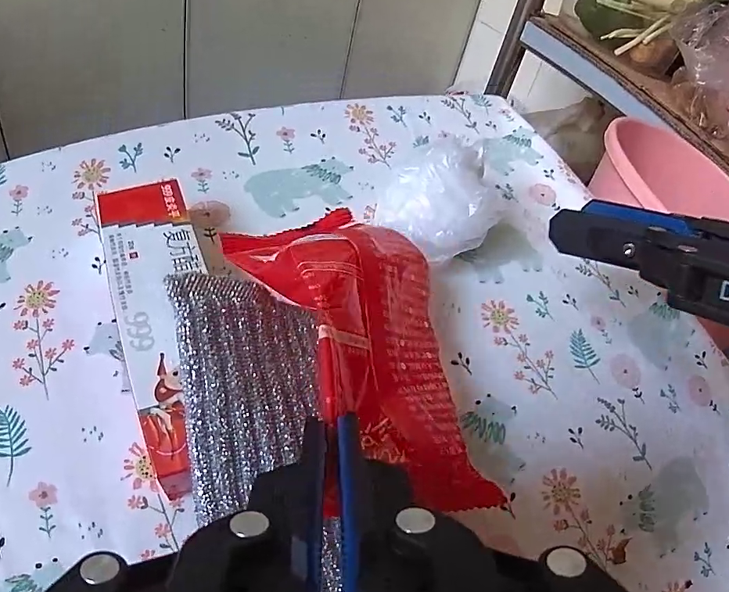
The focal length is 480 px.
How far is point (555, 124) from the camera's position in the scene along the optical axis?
683 mm

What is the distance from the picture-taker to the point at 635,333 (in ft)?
0.83

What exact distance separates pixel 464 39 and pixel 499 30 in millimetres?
115

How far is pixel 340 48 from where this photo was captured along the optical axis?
3.370ft

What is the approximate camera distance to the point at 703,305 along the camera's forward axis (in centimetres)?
12.1

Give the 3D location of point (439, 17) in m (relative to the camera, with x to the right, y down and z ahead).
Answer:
(0.204, -0.716, 1.085)

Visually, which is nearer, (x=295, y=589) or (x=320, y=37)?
(x=295, y=589)

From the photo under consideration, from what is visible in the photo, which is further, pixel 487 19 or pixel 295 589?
pixel 487 19

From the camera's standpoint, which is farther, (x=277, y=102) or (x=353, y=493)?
(x=277, y=102)

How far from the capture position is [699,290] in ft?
0.40

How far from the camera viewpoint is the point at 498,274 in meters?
0.26

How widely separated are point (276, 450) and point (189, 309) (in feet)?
0.17

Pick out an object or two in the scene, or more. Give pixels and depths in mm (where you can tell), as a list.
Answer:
- red-and-white medicine box (148, 278): 173 mm
- clear bag (437, 204)
- red foil wrapper (382, 319): 159 mm
- metal rack (586, 67): 557 mm

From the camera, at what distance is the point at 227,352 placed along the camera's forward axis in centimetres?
14.5

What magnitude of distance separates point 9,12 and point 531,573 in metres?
0.97

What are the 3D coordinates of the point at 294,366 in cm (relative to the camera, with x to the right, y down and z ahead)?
(-2.2, 2.2, 14.8)

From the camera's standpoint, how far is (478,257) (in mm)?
262

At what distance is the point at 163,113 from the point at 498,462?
99.3 centimetres
